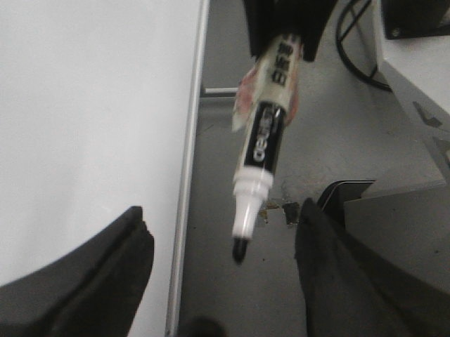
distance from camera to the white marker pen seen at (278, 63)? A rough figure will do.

0.15 m

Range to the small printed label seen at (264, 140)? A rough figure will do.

0.13 m

